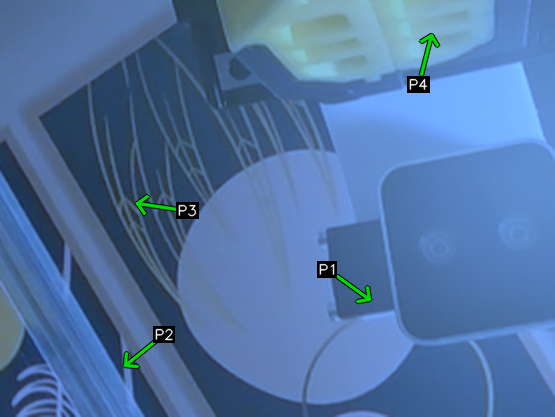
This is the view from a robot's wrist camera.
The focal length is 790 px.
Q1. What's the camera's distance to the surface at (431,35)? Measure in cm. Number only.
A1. 15

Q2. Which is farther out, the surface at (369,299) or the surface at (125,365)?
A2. surface at (125,365)

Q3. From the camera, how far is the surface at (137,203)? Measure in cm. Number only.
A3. 83

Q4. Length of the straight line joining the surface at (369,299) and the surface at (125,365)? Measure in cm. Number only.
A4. 70

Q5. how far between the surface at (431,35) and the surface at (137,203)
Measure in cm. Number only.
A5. 70

